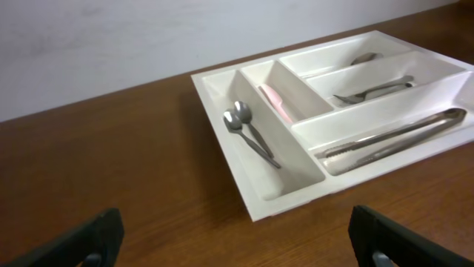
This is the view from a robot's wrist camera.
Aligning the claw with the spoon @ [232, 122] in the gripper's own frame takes 0.3 inches left and 3.4 inches down.
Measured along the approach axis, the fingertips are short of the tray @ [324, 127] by 9.4 inches.
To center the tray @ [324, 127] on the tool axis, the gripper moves 4.8 inches right and 2.7 inches down.
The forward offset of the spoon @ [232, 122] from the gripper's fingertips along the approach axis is 11.7 inches.
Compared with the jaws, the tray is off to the right.
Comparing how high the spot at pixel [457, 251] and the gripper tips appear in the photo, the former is lower.
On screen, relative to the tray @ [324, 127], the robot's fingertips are lower.
